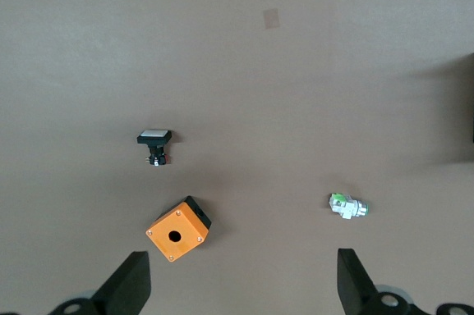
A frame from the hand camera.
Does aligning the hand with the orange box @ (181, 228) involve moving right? no
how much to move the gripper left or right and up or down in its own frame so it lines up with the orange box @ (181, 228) left by 13.1 centimeters, then down by 12.4 centimeters
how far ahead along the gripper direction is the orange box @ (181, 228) 36.2 centimeters
